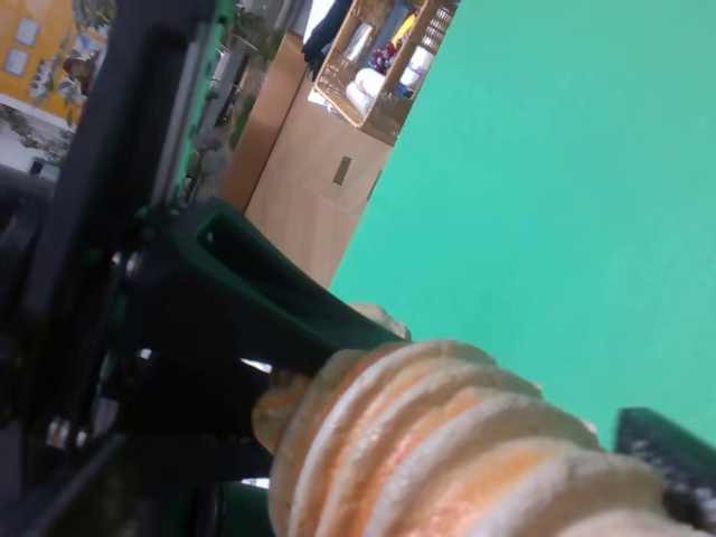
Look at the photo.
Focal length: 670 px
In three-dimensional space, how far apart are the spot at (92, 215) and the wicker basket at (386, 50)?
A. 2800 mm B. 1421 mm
B. 1421 mm
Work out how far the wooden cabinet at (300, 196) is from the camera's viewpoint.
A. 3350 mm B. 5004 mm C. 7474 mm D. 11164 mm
A. 3350 mm
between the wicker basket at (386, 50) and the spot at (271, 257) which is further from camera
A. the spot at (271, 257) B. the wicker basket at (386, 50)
B. the wicker basket at (386, 50)
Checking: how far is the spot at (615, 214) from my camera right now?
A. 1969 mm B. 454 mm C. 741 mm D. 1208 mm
B. 454 mm
